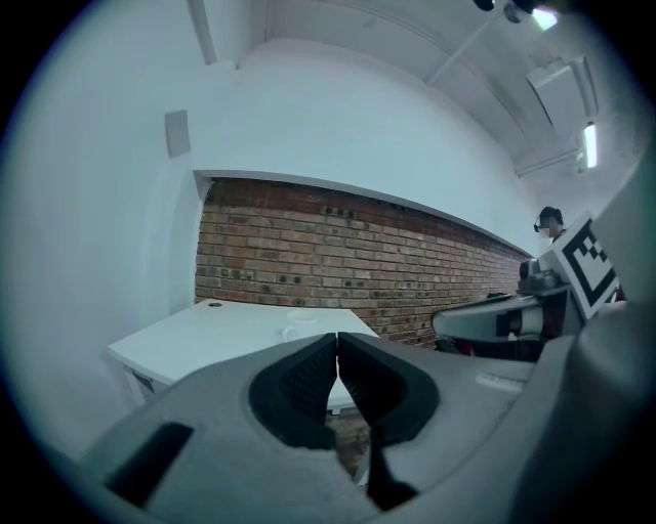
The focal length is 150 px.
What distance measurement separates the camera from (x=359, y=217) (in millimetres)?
905

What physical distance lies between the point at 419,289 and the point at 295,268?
851mm

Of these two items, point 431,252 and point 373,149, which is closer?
point 373,149

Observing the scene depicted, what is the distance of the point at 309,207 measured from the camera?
2.753 ft

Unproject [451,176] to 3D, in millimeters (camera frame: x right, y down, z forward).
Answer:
(914, -649, 919)

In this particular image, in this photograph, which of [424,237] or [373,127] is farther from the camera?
[424,237]

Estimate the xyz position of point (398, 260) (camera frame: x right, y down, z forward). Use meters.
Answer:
(0.435, -0.006, 0.963)

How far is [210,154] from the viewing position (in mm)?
571

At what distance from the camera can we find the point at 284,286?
2.642ft

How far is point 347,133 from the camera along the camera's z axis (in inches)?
28.77

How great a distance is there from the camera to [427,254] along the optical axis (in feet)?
3.362

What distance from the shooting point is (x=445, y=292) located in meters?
1.066

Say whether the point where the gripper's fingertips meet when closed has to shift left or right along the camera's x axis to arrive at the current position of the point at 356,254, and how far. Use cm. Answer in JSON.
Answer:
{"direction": "right", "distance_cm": 13.7}

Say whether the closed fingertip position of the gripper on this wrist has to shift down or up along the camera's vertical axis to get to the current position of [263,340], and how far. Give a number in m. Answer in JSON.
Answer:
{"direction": "down", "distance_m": 0.197}

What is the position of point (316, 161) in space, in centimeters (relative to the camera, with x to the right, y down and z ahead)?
(-7.6, -50.4, 69.6)

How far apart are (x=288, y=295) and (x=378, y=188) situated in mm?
756

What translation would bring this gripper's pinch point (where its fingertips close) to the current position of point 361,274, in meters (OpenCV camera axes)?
(0.169, 0.026, 0.793)

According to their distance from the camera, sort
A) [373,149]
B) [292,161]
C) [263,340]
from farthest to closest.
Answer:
[373,149] → [292,161] → [263,340]

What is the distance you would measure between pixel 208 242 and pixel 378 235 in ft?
3.247

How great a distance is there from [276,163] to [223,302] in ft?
2.462

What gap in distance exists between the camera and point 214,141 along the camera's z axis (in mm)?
571

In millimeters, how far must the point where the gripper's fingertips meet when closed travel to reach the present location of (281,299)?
759

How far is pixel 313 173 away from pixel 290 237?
0.352 metres

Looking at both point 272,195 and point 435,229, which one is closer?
point 272,195

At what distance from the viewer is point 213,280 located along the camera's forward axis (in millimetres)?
719

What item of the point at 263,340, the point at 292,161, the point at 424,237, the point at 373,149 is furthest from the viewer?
the point at 424,237

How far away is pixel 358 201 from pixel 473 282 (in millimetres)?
1340
